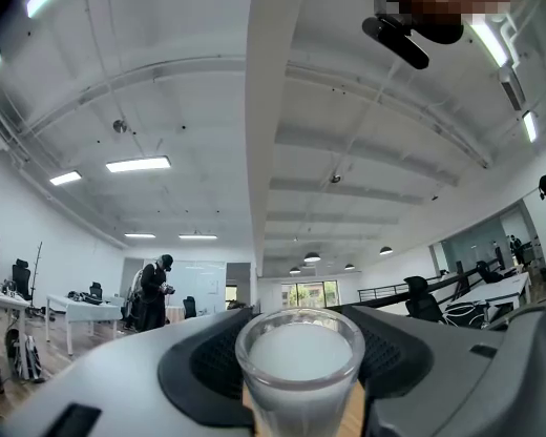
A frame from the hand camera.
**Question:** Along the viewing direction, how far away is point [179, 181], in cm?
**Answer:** 382 centimetres.

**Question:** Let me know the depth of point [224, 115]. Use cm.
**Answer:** 240 centimetres.

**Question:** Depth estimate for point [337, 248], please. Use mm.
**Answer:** 7474 millimetres.

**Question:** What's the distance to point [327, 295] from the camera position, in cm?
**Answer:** 733 centimetres.

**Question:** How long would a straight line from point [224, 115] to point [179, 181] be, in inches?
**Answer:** 88 inches.

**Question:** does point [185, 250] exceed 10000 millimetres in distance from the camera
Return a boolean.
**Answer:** False

